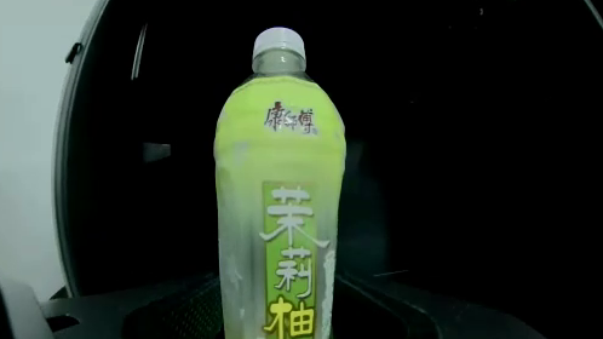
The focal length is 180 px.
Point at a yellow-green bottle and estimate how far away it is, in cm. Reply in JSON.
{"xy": [280, 147], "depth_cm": 6.4}
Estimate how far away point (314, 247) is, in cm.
6.3
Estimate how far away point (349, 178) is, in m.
0.330
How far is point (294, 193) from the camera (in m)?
0.064
